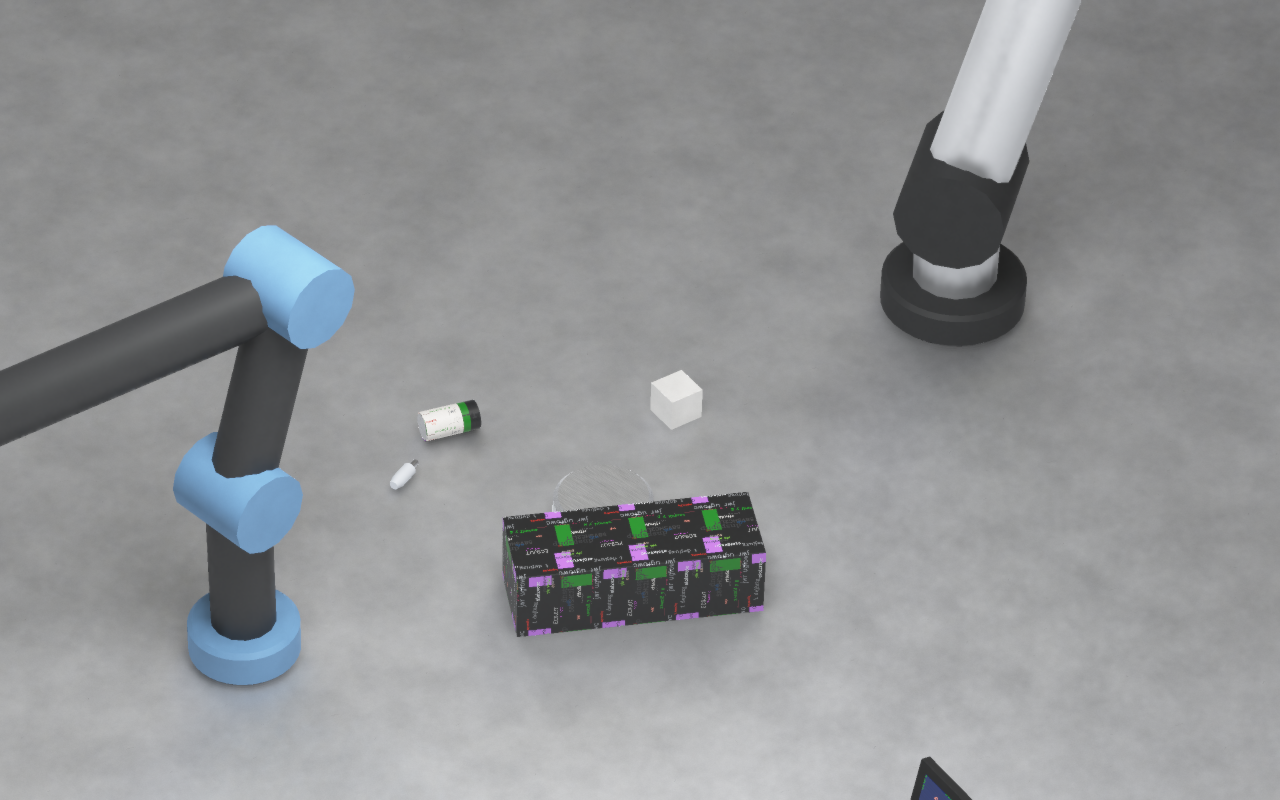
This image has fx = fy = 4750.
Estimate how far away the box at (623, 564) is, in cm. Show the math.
Actual size: about 21.6 cm
Opposite edges: (503, 577), (765, 550)
Apparent size = sqrt((765 - 503)^2 + (577 - 550)^2) = 263 px
Depth = focal length * actual size / apparent size = 4750 * 21.6 / 263 = 390.1 cm
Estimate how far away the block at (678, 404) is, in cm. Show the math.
Actual size: about 4.3 cm
Opposite edges: (666, 376), (686, 422)
Apparent size = sqrt((686 - 666)^2 + (422 - 376)^2) = 50 px
Depth = focal length * actual size / apparent size = 4750 * 4.3 / 50 = 408.5 cm
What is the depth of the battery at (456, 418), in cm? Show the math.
Actual size: about 5.3 cm
Opposite edges: (419, 427), (479, 413)
Apparent size = sqrt((479 - 419)^2 + (427 - 413)^2) = 62 px
Depth = focal length * actual size / apparent size = 4750 * 5.3 / 62 = 406.0 cm
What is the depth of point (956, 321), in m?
4.19
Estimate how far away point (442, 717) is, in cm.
384.1
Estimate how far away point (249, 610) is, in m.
3.83
